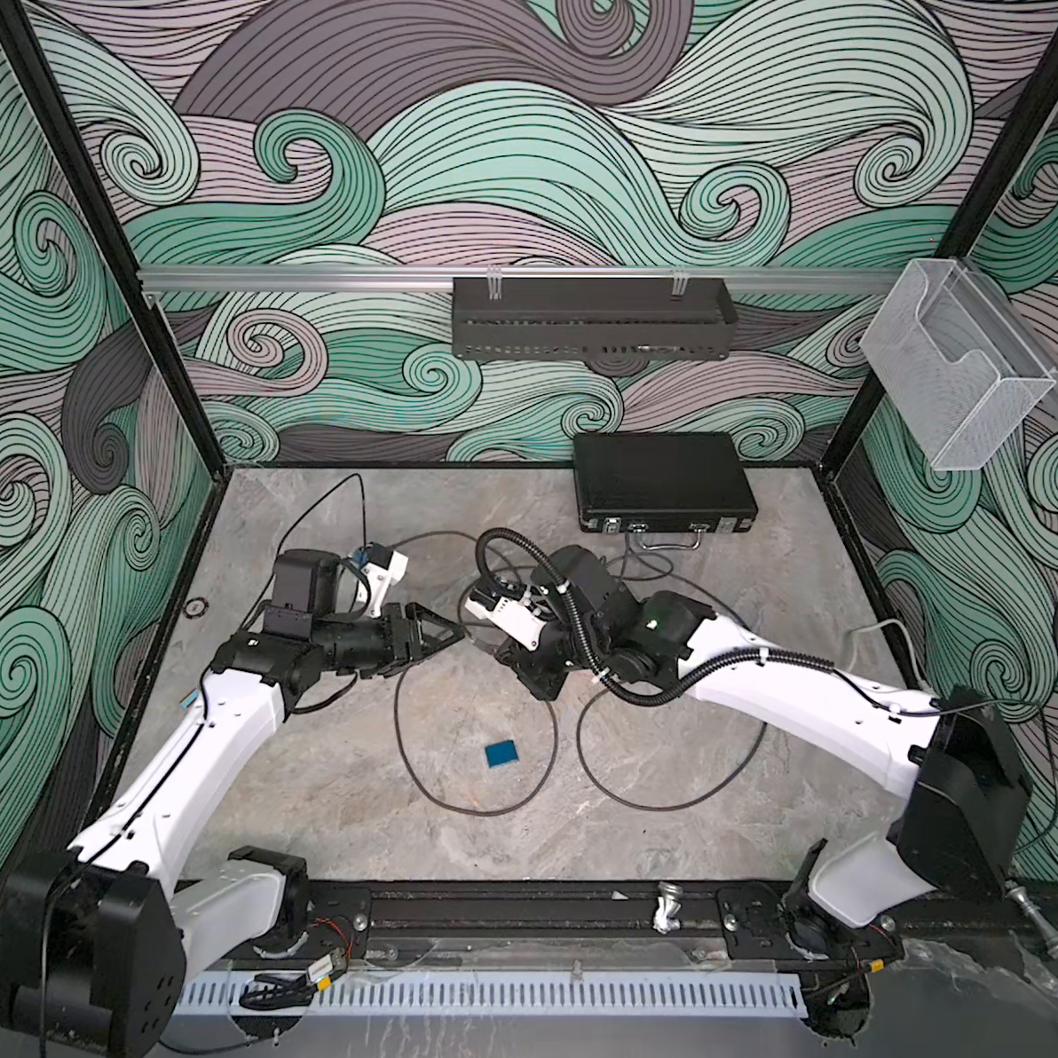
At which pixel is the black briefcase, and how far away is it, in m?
(608, 468), 1.225 m
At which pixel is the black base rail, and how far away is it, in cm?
(555, 920), 76.2 cm
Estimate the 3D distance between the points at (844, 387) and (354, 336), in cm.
86.9
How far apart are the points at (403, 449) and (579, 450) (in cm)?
33.5
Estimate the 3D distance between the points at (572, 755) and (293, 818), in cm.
37.4
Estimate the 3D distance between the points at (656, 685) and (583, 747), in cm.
36.0
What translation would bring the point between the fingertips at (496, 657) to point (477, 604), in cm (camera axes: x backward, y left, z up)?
8.7, 2.1, 7.6
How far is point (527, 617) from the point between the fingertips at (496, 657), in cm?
12.1
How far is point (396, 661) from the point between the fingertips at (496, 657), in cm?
15.4
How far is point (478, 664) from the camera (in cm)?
97.5
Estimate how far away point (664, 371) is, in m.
1.13
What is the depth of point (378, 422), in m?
1.24
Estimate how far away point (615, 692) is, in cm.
58.2
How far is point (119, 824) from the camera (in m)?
0.43
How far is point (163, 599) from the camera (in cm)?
108.9
